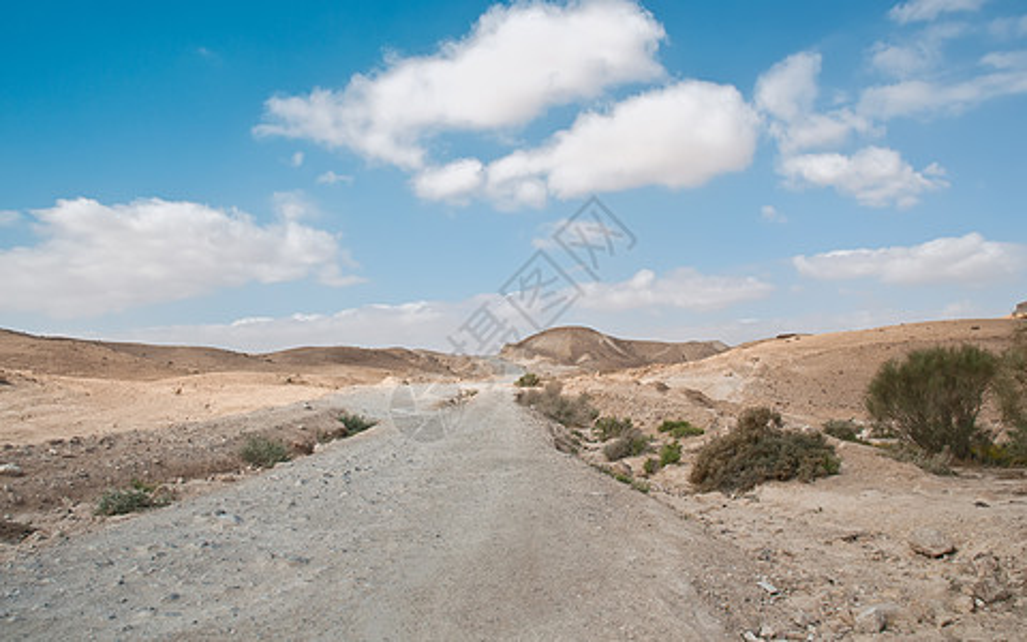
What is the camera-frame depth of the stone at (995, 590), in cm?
653.9
